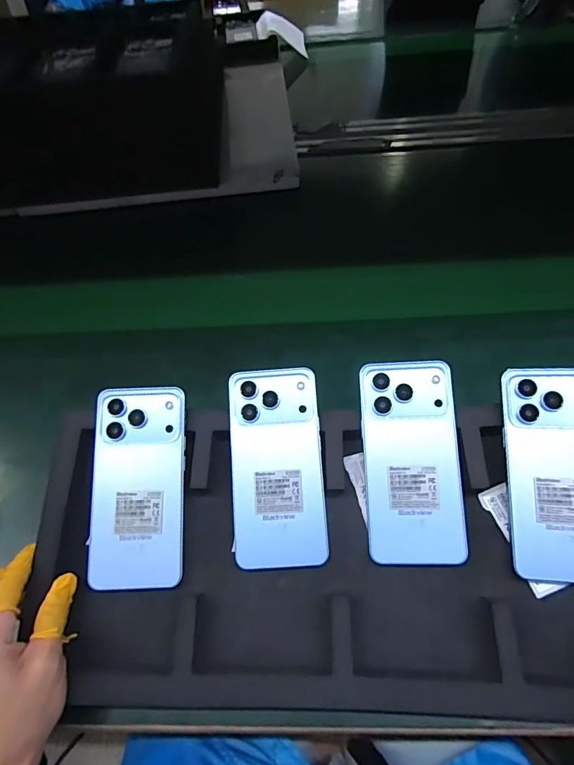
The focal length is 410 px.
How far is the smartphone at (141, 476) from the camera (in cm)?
34.7
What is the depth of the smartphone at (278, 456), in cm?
34.9
